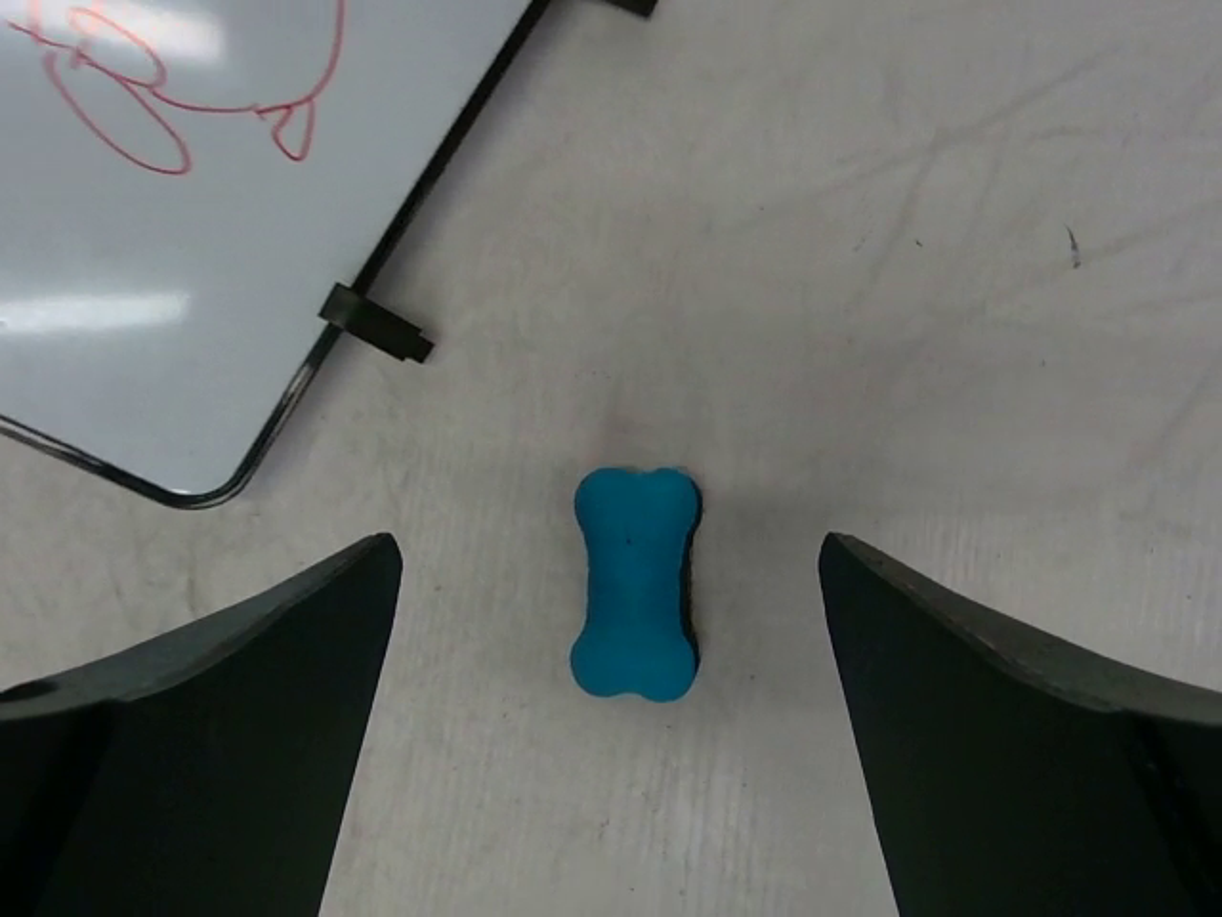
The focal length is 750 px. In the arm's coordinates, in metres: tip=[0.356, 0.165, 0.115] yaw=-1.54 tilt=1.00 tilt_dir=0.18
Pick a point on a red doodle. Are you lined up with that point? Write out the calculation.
Red doodle: at (69, 58)
Where the gripper would land, going straight down: (674, 551)
Error right in the image: about -0.167 m
Error up in the image: about 0.145 m
Image right, in the arm's axes = (cos(yaw), sin(yaw)) = (cos(-1.54), sin(-1.54)) = (0.031, -1.000)
Image up, in the arm's axes = (-sin(yaw), cos(yaw)) = (1.000, 0.031)
Move = error right * image right + error up * image up = -0.167 * (0.031, -1.000) + 0.145 * (1.000, 0.031) = (0.140, 0.171) m
Goal = tip + move = (0.356, 0.165) + (0.140, 0.171) = (0.496, 0.336) m
Distance to move = sqrt(0.140^2 + 0.171^2) = 0.221 m
Lined up (within 0.02 m)? 0.221 >= 0.02, so no
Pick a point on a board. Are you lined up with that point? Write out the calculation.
Board: at (218, 161)
Where the gripper would land, going straight down: (674, 551)
Error right in the image: about -0.138 m
Error up in the image: about 0.124 m
Image right, in the arm's axes = (cos(yaw), sin(yaw)) = (cos(-1.54), sin(-1.54)) = (0.031, -1.000)
Image up, in the arm's axes = (-sin(yaw), cos(yaw)) = (1.000, 0.031)
Move = error right * image right + error up * image up = -0.138 * (0.031, -1.000) + 0.124 * (1.000, 0.031) = (0.120, 0.142) m
Goal = tip + move = (0.356, 0.165) + (0.120, 0.142) = (0.476, 0.307) m
Distance to move = sqrt(0.120^2 + 0.142^2) = 0.186 m
Lined up (within 0.02 m)? 0.186 >= 0.02, so no
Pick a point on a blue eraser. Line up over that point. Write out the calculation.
Blue eraser: at (638, 516)
Where the gripper would land, going straight down: (674, 551)
Error right in the image: about -0.011 m
Error up in the image: about 0.011 m
Image right, in the arm's axes = (cos(yaw), sin(yaw)) = (cos(-1.54), sin(-1.54)) = (0.031, -1.000)
Image up, in the arm's axes = (-sin(yaw), cos(yaw)) = (1.000, 0.031)
Move = error right * image right + error up * image up = -0.011 * (0.031, -1.000) + 0.011 * (1.000, 0.031) = (0.011, 0.011) m
Goal = tip + move = (0.356, 0.165) + (0.011, 0.011) = (0.367, 0.176) m
Distance to move = sqrt(0.011^2 + 0.011^2) = 0.016 m
Lined up to begin with (within 0.02 m)? 0.016 < 0.02, so yes
